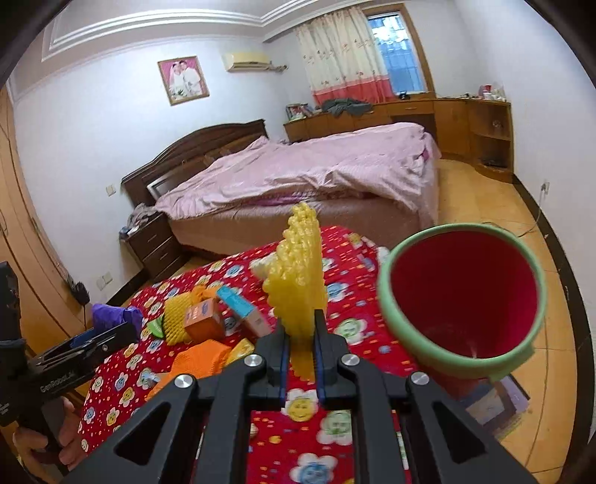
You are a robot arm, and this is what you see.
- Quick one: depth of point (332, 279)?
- 0.335 m
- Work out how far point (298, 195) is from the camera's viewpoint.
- 0.965 m
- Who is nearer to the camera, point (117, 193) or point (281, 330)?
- point (281, 330)
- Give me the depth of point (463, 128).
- 1.764 m
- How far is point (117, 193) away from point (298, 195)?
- 1.802 m
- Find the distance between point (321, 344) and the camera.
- 0.084 m
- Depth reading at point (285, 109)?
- 3.228 m
